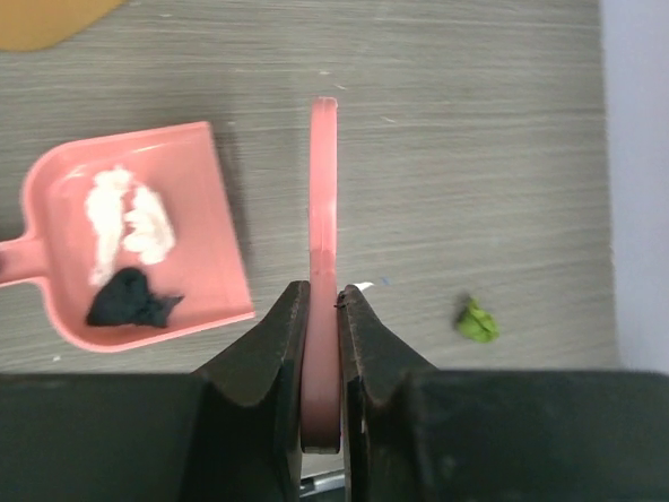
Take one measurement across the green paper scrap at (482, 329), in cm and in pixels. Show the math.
Actual size: about 3.5 cm
Endpoints: (464, 312), (493, 339)
Size in the image = sqrt((493 - 464)^2 + (339 - 312)^2) = 40 px
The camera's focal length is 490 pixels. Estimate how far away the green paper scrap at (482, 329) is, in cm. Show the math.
Depth = focal length * actual size / size in the image = 490 * 3.5 / 40 = 42.9 cm
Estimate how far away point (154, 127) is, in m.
0.358
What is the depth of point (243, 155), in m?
0.378
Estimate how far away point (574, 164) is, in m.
0.476
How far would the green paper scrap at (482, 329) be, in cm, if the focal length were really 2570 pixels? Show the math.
Depth = focal length * actual size / size in the image = 2570 * 3.5 / 40 = 224.9 cm
